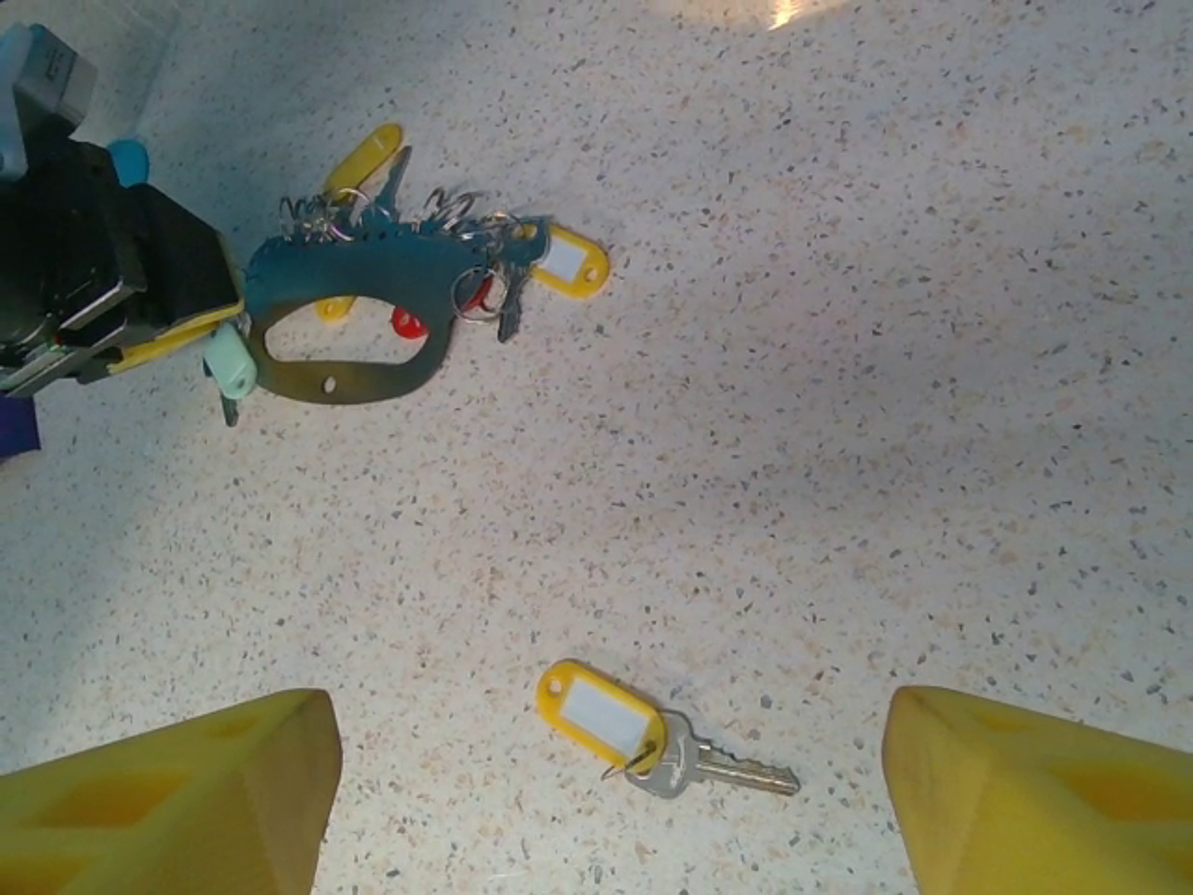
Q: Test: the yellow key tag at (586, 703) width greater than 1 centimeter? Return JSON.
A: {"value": true}
